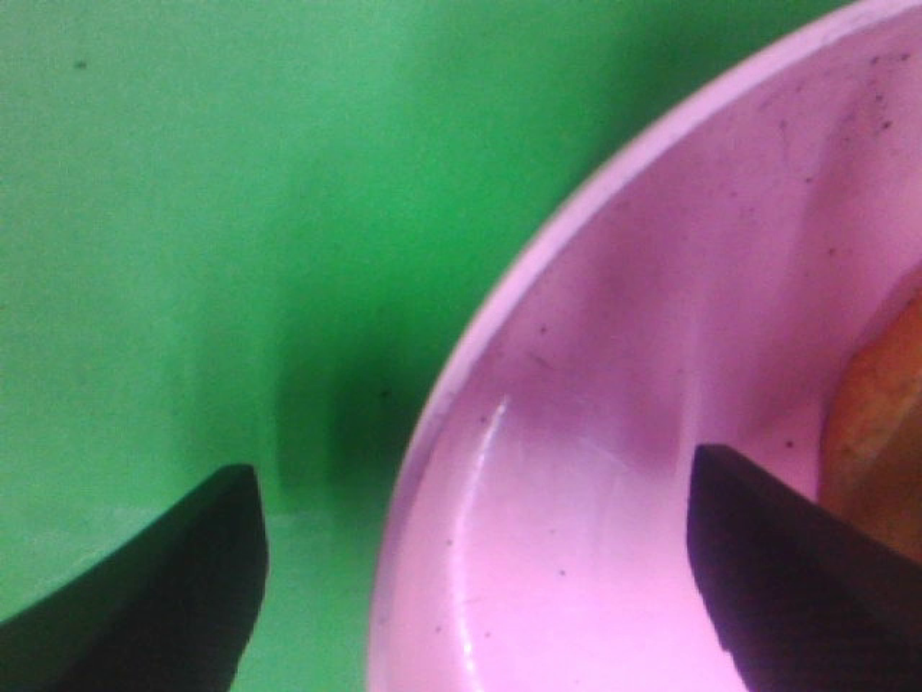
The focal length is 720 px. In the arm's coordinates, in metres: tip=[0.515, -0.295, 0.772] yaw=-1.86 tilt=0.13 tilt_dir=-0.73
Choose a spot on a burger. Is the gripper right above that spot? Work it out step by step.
Burger: at (882, 433)
Spot straight below the gripper: (460, 490)
Error right in the image ~ 0.069 m
Error up in the image ~ 0.013 m
Image right, in the arm's axes = (cos(yaw), sin(yaw)) = (cos(-1.86), sin(-1.86)) = (-0.285, -0.958)
Image up, in the arm's axes = (-sin(yaw), cos(yaw)) = (0.958, -0.285)
Move = error right * image right + error up * image up = 0.069 * (-0.285, -0.958) + 0.013 * (0.958, -0.285) = (-0.007, -0.070) m
Goal = tip + move = (0.515, -0.295) + (-0.007, -0.070) = (0.508, -0.365) m
Distance to move = sqrt((-0.007)**2 + (-0.070)**2) = 0.070 m
Lined up (within 0.02 m)? 0.070 >= 0.02, so no
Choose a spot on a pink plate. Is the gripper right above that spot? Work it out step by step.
Pink plate: at (576, 476)
Spot straight below the gripper: (460, 490)
Error right in the image ~ 0.020 m
Error up in the image ~ 0.003 m
Image right, in the arm's axes = (cos(yaw), sin(yaw)) = (cos(-1.86), sin(-1.86)) = (-0.285, -0.958)
Image up, in the arm's axes = (-sin(yaw), cos(yaw)) = (0.958, -0.285)
Move = error right * image right + error up * image up = 0.020 * (-0.285, -0.958) + 0.003 * (0.958, -0.285) = (-0.003, -0.020) m
Goal = tip + move = (0.515, -0.295) + (-0.003, -0.020) = (0.512, -0.315) m
Distance to move = sqrt((-0.003)**2 + (-0.020)**2) = 0.02022 m
Lined up (within 0.02 m)? 0.02022 >= 0.02, so no
